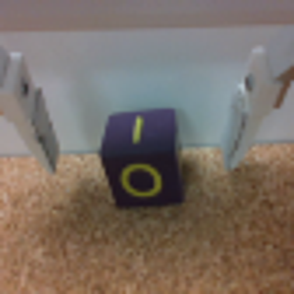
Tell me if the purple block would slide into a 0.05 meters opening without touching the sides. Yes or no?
yes
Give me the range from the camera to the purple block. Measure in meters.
about 0.163 meters
